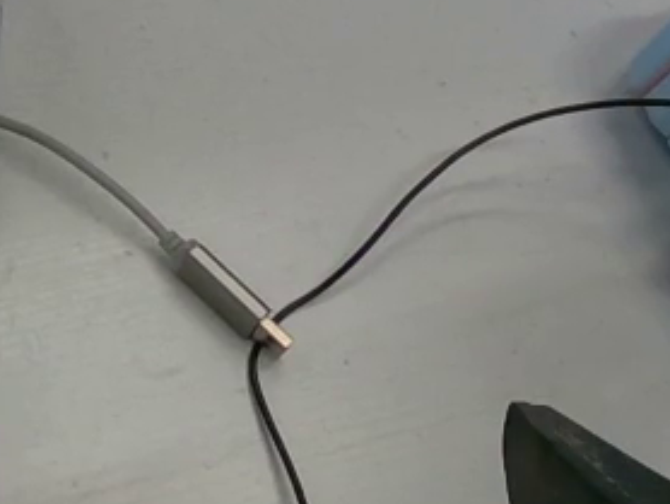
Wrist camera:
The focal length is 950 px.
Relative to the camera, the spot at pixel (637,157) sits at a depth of 410 mm.
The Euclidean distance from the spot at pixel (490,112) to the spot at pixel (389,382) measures 131 mm.
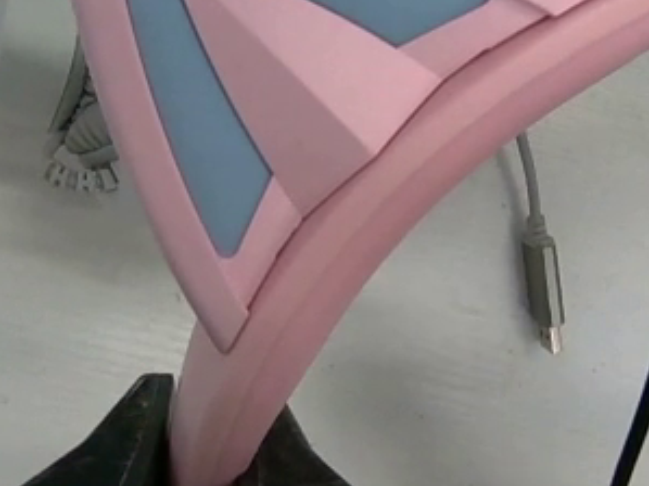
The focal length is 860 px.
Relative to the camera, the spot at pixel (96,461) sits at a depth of 99 mm.
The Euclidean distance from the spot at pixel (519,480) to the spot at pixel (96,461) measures 303 mm.
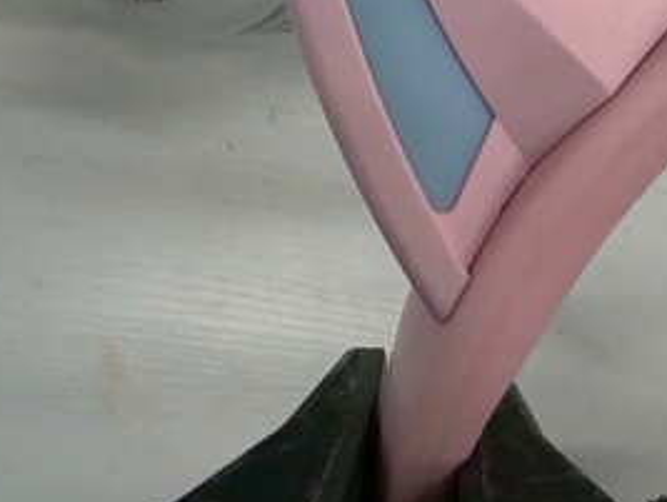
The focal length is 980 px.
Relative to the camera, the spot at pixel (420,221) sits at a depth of 91 mm.
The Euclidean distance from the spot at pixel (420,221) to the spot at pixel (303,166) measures 268 mm.
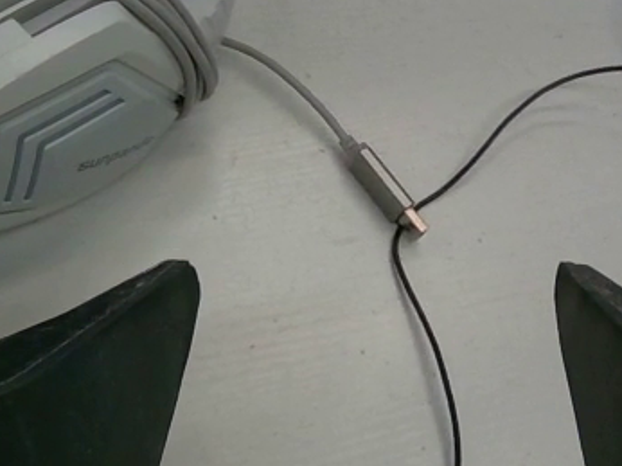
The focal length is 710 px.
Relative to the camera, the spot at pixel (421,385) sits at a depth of 290 mm.
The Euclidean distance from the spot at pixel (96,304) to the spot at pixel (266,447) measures 168 mm.
